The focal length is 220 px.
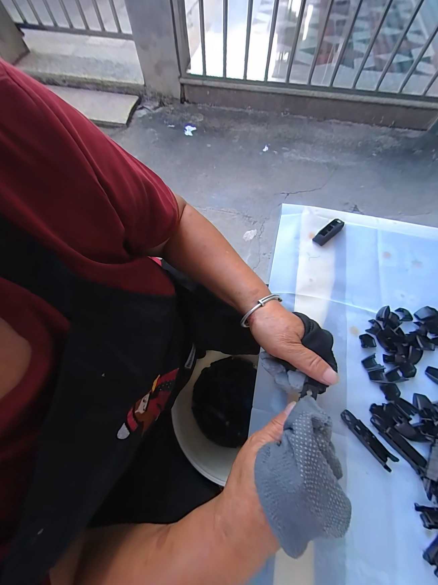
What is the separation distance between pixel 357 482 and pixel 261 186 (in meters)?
1.171

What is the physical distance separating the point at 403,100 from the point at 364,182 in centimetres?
45.8

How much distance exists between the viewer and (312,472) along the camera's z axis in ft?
0.562

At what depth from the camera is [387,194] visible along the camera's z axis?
1.102m

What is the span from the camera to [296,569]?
22.0 centimetres

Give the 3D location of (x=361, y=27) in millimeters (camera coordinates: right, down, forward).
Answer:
(862, -1609, 1333)

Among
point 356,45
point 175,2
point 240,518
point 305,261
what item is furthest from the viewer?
point 356,45

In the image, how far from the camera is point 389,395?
0.286 metres

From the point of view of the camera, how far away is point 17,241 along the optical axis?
0.136 meters

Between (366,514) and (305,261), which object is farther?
(305,261)

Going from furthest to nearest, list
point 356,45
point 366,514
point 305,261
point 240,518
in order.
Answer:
point 356,45 → point 305,261 → point 366,514 → point 240,518

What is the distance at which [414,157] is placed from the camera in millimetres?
1180

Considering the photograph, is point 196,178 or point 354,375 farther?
point 196,178

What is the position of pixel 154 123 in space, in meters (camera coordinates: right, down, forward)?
(-0.386, -1.017, 1.320)

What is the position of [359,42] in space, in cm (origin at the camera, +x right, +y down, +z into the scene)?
(86.1, -153.3, 134.7)

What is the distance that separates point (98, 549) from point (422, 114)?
1915mm

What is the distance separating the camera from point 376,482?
24.8cm

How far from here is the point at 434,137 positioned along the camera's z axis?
1203mm

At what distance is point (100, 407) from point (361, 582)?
0.984 feet

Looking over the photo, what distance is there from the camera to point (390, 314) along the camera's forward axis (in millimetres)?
319

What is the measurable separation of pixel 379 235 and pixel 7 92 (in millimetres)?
504

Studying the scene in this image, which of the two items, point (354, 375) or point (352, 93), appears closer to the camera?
point (354, 375)
